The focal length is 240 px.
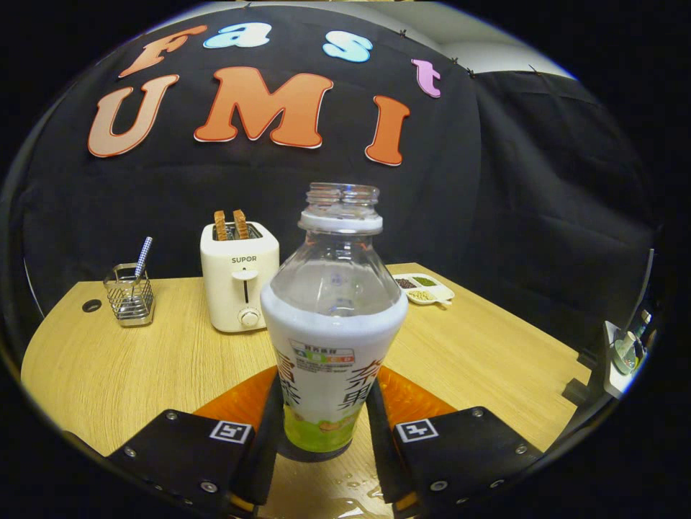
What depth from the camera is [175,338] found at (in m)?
0.256

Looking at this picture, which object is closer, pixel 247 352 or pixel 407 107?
pixel 247 352

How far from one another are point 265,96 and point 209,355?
658 millimetres

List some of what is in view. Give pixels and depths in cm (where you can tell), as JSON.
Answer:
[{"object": "small puddle", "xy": [355, 497]}, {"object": "small condiment dish", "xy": [424, 288], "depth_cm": 56.1}, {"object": "white toaster", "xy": [239, 285], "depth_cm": 27.3}, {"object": "orange coaster", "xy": [413, 396], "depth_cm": 9.8}, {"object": "wire holder", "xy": [130, 297]}, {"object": "wooden table", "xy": [147, 367], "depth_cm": 18.4}]

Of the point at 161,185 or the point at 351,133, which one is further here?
the point at 351,133

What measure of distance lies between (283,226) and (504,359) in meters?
0.607

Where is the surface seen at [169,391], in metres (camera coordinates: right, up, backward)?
(-0.194, -0.170, -0.167)

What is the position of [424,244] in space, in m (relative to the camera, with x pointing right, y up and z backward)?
(0.308, 0.067, -0.886)

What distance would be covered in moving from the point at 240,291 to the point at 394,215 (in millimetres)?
612

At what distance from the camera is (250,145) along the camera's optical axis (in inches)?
18.78

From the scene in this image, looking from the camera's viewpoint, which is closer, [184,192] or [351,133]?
[184,192]

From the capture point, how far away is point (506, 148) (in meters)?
0.766

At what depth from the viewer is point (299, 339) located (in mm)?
73

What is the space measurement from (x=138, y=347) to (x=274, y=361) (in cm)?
20.4

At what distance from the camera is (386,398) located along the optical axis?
0.097 meters

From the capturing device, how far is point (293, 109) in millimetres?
488

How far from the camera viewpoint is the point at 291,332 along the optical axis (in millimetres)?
73

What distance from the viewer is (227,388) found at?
204 mm
